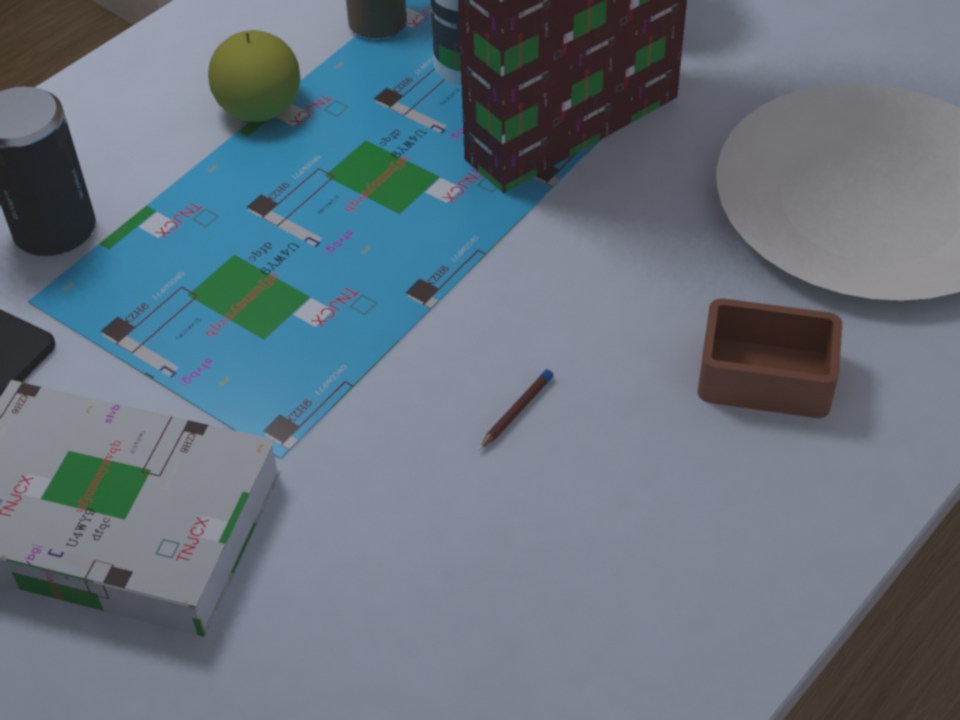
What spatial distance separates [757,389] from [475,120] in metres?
0.32

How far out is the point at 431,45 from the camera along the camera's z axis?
1.34 m

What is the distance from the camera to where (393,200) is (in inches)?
47.92

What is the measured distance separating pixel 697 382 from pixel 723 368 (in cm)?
4.6

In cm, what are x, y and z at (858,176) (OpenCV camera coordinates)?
(30.4, -14.7, 122.0)

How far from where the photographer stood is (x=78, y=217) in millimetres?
1171

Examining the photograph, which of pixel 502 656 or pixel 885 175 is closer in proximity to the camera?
pixel 502 656

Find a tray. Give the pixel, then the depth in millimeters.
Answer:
(770, 358), 1100 millimeters

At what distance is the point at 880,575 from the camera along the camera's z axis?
983 mm

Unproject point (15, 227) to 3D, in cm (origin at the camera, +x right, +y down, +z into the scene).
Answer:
(-35.6, -10.2, 116.4)

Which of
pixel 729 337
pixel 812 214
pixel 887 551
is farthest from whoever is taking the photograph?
pixel 812 214

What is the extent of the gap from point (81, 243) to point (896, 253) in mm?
631

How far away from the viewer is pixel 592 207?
1209 mm

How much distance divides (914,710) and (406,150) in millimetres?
875

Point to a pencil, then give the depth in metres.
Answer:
(517, 407), 1.069 metres

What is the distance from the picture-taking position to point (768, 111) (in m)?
1.25

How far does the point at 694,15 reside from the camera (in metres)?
1.37

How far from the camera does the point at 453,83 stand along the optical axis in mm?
1309

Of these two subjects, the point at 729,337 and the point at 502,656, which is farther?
the point at 729,337
